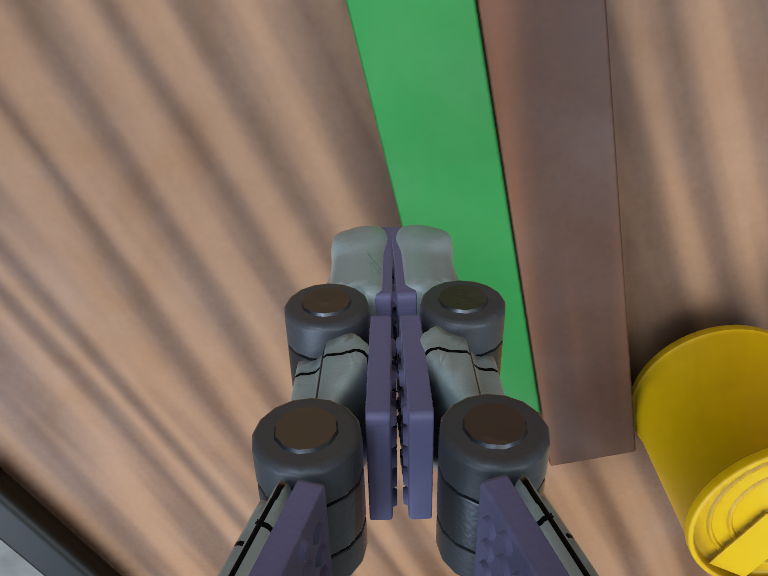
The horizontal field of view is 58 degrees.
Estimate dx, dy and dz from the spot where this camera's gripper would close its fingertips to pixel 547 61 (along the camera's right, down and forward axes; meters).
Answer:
(0.039, -0.061, 0.033)

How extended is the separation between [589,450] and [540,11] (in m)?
0.147

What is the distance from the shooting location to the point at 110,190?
211 mm

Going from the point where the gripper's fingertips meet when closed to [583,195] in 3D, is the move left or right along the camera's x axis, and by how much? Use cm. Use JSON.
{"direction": "right", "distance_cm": 5.3}

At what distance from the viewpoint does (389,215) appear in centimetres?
21.6

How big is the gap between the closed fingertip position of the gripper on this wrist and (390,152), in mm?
60

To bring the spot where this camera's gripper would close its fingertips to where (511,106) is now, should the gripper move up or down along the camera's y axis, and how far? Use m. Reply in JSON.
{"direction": "up", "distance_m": 0.051}

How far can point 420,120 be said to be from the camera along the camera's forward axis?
0.180 m

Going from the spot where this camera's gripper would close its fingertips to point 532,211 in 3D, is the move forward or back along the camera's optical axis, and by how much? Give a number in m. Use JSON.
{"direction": "forward", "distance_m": 0.054}

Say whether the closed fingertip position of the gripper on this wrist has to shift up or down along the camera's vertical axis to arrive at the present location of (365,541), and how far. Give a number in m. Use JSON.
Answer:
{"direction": "down", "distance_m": 0.033}

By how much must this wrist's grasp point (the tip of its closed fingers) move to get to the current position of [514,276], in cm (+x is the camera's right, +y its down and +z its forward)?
(3.6, -0.8, 6.5)

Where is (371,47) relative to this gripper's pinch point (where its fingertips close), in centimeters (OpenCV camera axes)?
(-0.5, -6.4, 3.0)

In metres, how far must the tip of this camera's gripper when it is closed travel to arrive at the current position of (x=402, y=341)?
0.028

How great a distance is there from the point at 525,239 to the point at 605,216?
23mm

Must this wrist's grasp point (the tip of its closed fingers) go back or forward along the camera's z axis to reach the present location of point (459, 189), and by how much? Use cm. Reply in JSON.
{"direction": "forward", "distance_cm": 5.0}

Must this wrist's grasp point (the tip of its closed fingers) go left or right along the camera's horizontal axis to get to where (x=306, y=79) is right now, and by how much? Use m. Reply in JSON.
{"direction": "left", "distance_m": 0.024}

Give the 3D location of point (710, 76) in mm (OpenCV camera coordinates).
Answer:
(91, -59, 195)

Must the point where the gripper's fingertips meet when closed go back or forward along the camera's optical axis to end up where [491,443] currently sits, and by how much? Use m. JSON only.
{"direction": "back", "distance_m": 0.050}

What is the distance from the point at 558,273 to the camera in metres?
0.204
